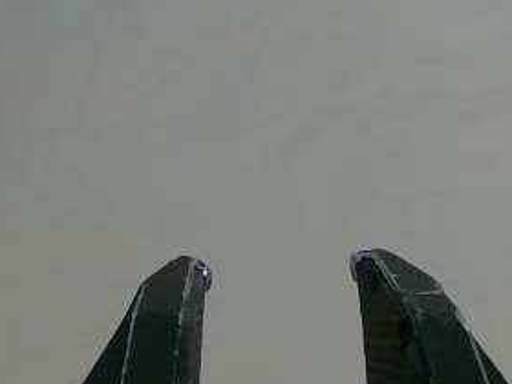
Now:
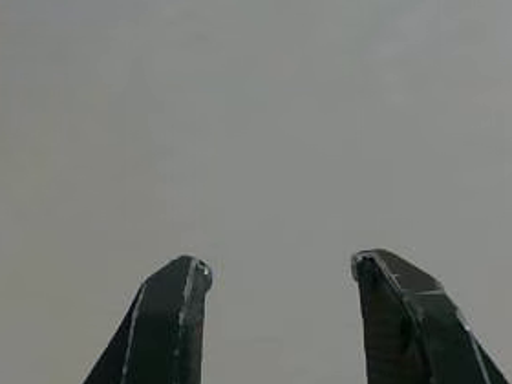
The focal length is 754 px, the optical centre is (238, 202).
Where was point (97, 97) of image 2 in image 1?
[32, 202]
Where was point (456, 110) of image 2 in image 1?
[368, 222]
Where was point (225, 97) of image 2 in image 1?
[154, 205]
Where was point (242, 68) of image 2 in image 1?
[170, 176]
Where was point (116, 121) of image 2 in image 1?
[48, 226]
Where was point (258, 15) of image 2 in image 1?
[188, 125]
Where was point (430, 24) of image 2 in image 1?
[348, 138]
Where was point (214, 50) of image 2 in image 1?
[145, 158]
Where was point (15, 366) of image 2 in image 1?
out of view
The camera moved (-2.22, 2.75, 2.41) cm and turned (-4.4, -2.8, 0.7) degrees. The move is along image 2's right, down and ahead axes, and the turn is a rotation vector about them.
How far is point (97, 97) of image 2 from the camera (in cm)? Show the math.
Same point in image 1: (32, 202)
Lens distortion: small
Corrected for the turn = (32, 202) rotated by (4.4, 2.8, -0.7) degrees = (70, 147)
Disparity in y = 147 - 97 = 50 px
Pixels from centre = 147 - 202 = -55 px
Depth = (focal length · move down - pixels from centre · move ahead) / disparity = (754 · 2.75 - (-55) · 2.41) / 50 = (2073.5 - (-132.55)) / 50 = 2206.05 / 50 = 44.1 cm
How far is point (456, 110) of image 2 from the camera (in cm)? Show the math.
Same point in image 1: (368, 222)
Lens distortion: small
Corrected for the turn = (368, 222) rotated by (4.4, 2.8, -0.7) degrees = (406, 162)
Disparity in y = 162 - 110 = 52 px
Pixels from centre = 162 - 202 = -40 px
Depth = (focal length · move down - pixels from centre · move ahead) / disparity = (754 · 2.75 - (-40) · 2.41) / 52 = (2073.5 - (-96.4)) / 52 = 2169.9 / 52 = 41.7 cm
